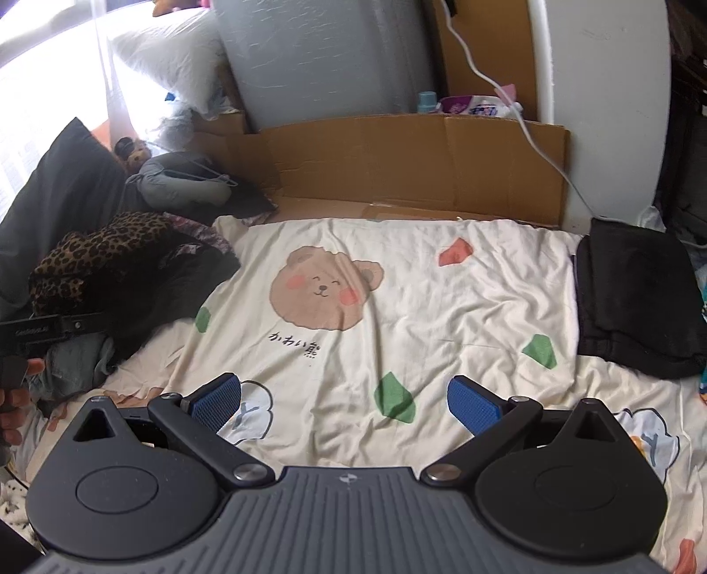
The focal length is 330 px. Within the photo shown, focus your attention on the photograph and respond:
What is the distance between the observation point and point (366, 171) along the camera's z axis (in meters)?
0.734

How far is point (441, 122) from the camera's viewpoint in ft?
1.800

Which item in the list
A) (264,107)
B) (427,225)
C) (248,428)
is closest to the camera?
(248,428)

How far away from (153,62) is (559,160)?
1.045 metres

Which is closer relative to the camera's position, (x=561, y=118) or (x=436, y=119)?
(x=561, y=118)

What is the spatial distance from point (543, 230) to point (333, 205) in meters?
0.508

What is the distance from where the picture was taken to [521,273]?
49.1cm

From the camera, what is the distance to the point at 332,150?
0.741 meters

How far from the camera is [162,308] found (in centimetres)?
58.7

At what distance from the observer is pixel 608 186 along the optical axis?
44.5 centimetres

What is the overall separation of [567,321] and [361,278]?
0.348 meters

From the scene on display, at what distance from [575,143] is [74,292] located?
3.161 feet

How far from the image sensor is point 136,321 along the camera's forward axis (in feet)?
1.850

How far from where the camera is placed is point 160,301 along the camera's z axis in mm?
592

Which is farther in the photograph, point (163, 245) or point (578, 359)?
point (163, 245)

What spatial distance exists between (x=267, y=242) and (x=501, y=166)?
0.517 m

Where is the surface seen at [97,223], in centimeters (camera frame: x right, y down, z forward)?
(-66.0, -19.7, 66.2)

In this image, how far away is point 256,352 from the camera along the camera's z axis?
1.680 feet

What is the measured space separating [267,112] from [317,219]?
349 millimetres

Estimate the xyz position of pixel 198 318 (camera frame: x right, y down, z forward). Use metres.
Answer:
(-0.284, 0.038, 0.574)

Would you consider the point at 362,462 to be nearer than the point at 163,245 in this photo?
Yes

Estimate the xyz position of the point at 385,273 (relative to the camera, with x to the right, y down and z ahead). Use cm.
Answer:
(6.3, -4.3, 57.1)

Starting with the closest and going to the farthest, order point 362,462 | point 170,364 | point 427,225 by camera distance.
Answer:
point 362,462
point 170,364
point 427,225
